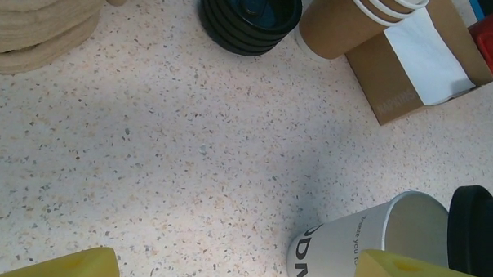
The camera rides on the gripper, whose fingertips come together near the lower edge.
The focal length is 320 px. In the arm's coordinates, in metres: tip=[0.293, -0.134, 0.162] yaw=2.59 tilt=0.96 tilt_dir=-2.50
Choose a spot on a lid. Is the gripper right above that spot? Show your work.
Lid: pixel (472, 230)
Going straight down, the gripper lands at: (134, 272)
Gap right in the image ~ 0.136 m
Gap up in the image ~ 0.020 m
Image right, in the arm's axes = (cos(yaw), sin(yaw)) = (cos(2.59), sin(2.59)) = (-0.852, 0.524)
Image up, in the arm's axes = (-sin(yaw), cos(yaw)) = (-0.524, -0.852)
Move = gap right * image right + gap up * image up = 0.136 * (-0.852, 0.524) + 0.020 * (-0.524, -0.852) = (-0.126, 0.054) m
Goal = tip + move = (0.293, -0.134) + (-0.126, 0.054) = (0.167, -0.080) m
Length of the move = sqrt((-0.126)**2 + 0.054**2) = 0.137 m
Lined up (within 0.02 m)? 0.137 >= 0.02, so no
